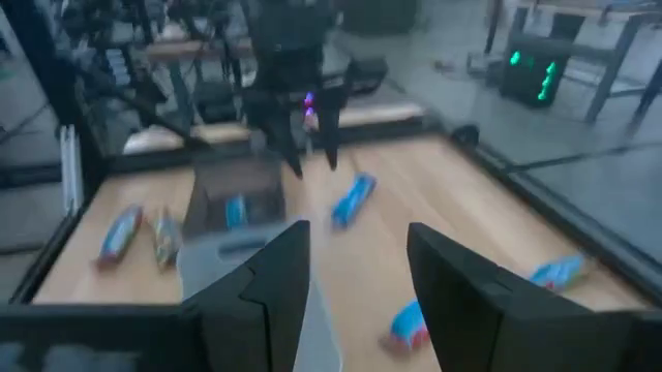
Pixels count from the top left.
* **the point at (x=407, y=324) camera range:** 13.9 inches
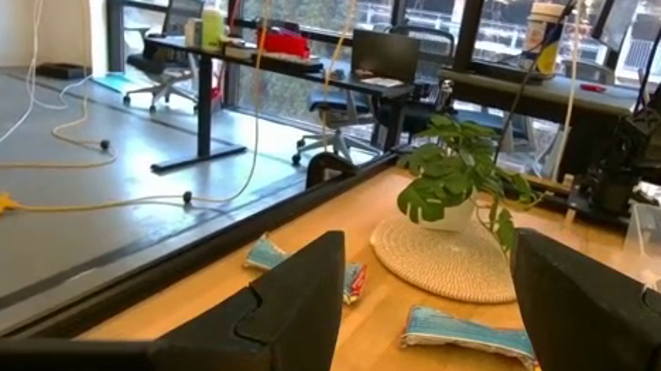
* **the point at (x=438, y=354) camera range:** 14.5 inches
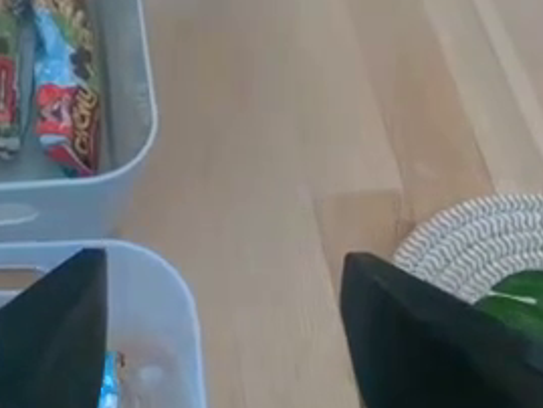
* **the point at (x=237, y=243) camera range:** 11.3 inches
